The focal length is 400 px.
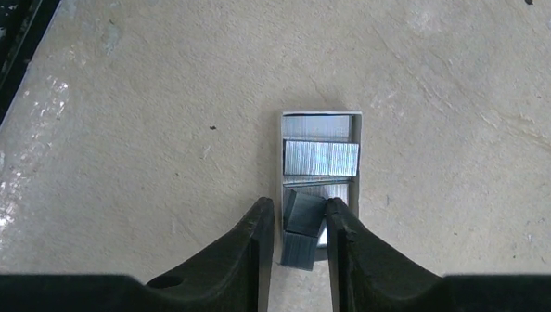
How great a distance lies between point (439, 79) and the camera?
162 mm

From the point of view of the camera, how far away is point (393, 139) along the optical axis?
6.36 inches

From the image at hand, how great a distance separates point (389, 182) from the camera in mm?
164

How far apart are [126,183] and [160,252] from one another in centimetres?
2.8

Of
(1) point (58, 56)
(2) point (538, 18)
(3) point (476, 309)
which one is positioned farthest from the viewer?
(2) point (538, 18)

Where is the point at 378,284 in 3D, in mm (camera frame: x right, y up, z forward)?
(18, -22, 69)

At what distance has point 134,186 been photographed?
0.485ft

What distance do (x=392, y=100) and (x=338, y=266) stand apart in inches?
3.27

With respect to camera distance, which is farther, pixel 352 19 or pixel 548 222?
pixel 548 222

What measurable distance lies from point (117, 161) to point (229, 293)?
9.5cm

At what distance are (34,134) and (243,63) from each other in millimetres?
75

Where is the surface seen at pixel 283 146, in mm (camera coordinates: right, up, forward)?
(3, 3, 143)

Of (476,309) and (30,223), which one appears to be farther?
(30,223)

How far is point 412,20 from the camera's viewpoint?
0.16 metres

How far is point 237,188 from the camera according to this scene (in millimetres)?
154

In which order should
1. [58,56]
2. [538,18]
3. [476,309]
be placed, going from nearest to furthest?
1. [476,309]
2. [58,56]
3. [538,18]

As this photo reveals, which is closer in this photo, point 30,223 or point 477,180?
point 30,223

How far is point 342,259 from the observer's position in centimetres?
9.3

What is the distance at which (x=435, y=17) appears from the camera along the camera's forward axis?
0.16 m

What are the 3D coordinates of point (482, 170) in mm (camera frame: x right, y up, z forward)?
(91, -6, 170)

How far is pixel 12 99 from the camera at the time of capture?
0.454 feet

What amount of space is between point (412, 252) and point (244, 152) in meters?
0.08

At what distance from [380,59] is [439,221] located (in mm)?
74
